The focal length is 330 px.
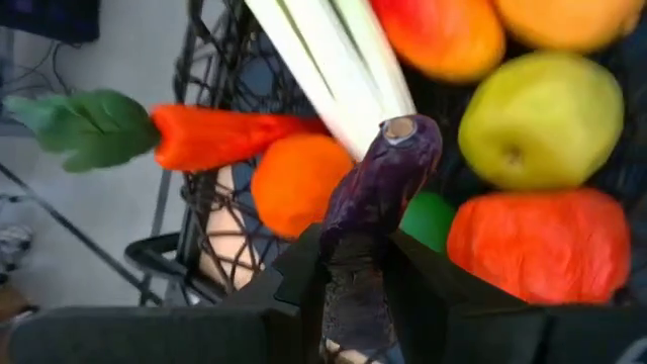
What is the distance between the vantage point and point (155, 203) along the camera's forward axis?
1.83 metres

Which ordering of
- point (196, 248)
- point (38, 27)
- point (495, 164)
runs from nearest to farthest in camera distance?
point (495, 164)
point (196, 248)
point (38, 27)

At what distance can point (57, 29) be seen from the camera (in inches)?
70.30

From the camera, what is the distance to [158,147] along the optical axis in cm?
20.1

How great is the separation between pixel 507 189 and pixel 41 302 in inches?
128.60

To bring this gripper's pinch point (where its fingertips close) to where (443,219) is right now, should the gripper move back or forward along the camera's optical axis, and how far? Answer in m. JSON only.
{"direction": "forward", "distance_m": 0.087}

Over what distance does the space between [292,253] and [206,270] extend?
303mm

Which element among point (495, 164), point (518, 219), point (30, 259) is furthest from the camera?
point (30, 259)

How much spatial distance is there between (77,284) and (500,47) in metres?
2.76

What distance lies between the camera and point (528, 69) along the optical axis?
0.17 meters

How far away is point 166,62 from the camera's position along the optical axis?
66.30 inches

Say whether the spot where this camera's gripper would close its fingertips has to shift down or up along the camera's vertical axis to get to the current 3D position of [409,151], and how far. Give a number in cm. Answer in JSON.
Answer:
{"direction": "up", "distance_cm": 2.6}

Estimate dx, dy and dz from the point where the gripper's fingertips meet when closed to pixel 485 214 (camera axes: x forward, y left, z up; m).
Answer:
(0.058, -0.072, 0.004)

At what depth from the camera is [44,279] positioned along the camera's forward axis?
2373 mm

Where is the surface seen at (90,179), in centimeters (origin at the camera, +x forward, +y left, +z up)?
(212.7, 154.6, 3.8)

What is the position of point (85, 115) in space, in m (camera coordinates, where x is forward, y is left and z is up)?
(0.153, 0.113, 0.033)

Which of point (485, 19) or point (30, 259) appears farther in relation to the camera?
point (30, 259)

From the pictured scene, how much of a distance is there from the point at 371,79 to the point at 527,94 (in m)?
0.08

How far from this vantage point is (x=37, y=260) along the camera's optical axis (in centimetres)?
241.2

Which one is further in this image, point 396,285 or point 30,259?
point 30,259

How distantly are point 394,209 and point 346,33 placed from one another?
0.14 m

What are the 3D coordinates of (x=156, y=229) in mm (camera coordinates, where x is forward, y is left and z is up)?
(1829, 954, -245)

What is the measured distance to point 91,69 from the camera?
201.1 cm

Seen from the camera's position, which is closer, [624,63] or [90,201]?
[624,63]

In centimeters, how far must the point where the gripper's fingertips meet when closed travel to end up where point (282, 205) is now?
11.5

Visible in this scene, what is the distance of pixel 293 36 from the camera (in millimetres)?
195

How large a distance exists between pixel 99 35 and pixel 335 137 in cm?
235.9
